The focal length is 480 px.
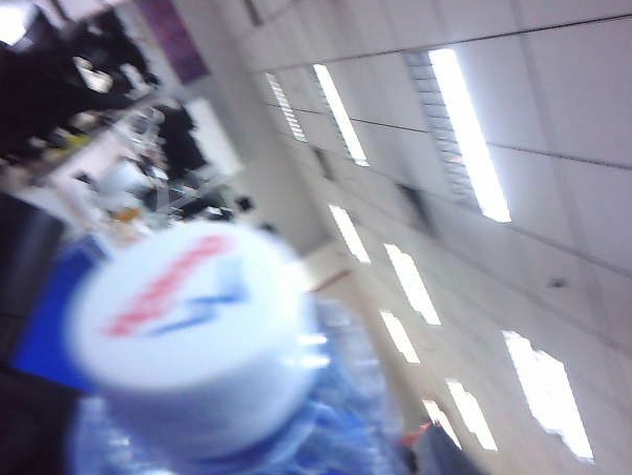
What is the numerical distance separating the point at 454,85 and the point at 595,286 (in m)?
1.360

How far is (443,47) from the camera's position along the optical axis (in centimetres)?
273.3

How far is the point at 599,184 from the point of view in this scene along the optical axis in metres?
2.161

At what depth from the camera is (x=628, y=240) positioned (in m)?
2.171

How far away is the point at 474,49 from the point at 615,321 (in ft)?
5.279

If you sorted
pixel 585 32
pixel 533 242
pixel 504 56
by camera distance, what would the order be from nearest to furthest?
1. pixel 585 32
2. pixel 504 56
3. pixel 533 242

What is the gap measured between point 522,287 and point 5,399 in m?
3.437

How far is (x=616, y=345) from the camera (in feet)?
8.631

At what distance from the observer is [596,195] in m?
2.216

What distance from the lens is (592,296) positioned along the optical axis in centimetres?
261.7

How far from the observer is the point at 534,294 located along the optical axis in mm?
3148

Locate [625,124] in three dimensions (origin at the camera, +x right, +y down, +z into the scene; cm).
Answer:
(121.9, -44.5, 188.5)

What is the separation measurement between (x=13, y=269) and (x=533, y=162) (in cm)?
266.9

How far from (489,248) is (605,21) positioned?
187.8 centimetres

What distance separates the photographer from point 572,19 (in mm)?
1879

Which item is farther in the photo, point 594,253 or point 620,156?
point 594,253

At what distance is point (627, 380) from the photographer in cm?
270.2

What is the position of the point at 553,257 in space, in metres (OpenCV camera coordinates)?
(1.371, 0.118, 2.768)

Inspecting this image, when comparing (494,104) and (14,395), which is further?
(494,104)

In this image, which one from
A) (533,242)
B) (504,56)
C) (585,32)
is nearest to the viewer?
(585,32)

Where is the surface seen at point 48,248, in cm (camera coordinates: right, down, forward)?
(-11.1, 0.5, 19.9)

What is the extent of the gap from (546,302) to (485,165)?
969 millimetres
